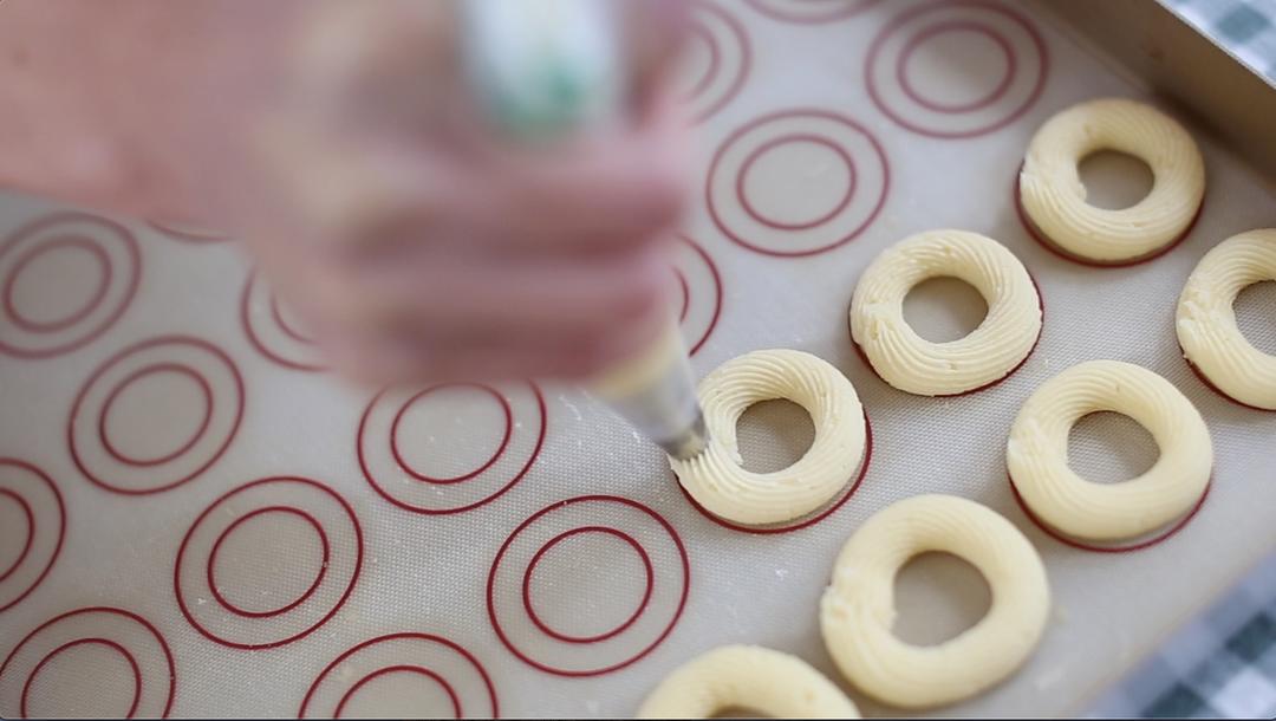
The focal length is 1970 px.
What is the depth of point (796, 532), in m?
0.473
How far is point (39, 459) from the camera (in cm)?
51.8
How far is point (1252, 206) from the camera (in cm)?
50.1
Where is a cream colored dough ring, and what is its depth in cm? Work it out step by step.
Pixel: (876, 603)
Edges: (829, 648), (1039, 557)
Apparent span = sqrt((1039 - 829)**2 + (648 - 557)**2) = 229 px
Physical span ~ 5.2 cm
Depth = focal length * physical span / apparent span = 1970 * 5.2 / 229 = 44.7 cm
